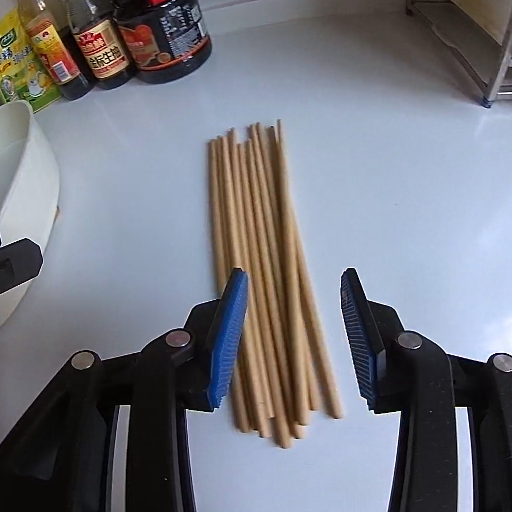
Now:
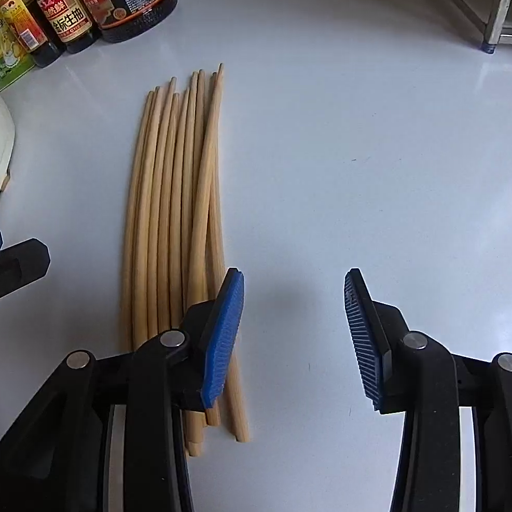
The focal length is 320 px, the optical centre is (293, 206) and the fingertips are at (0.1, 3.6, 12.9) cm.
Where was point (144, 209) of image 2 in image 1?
[235, 246]
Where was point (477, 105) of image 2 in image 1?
[478, 153]
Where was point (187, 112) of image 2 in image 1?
[254, 162]
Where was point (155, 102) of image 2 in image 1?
[222, 152]
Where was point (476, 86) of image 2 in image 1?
[475, 134]
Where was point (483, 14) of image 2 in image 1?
[484, 75]
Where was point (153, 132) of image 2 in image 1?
[227, 179]
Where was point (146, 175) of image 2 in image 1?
[230, 217]
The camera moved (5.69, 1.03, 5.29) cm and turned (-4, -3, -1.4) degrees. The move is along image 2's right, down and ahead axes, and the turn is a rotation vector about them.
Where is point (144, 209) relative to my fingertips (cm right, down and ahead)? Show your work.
Same point in image 1: (235, 246)
Lens distortion: too large to triangulate
Depth by eye ≈ 17.1 cm
Right of the camera ≈ -8.6 cm
Down from the camera ≈ 0.2 cm
From the fingertips = (right, down, depth) - fingertips = (-8.6, 0.2, 17.1) - (0.1, 3.6, 12.9) = (-8.7, -3.4, 4.2) cm
If I closed now, would that point be between the fingertips? no
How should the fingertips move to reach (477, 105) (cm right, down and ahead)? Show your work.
Same point in image 1: (478, 153)
Lens distortion: too large to triangulate
Depth by eye ≈ 18.5 cm
Right of the camera ≈ 12.6 cm
Down from the camera ≈ -6.9 cm
From the fingertips = (right, down, depth) - fingertips = (12.6, -6.9, 18.5) - (0.1, 3.6, 12.9) = (12.5, -10.5, 5.6) cm
If I closed now, would that point be between the fingertips? no
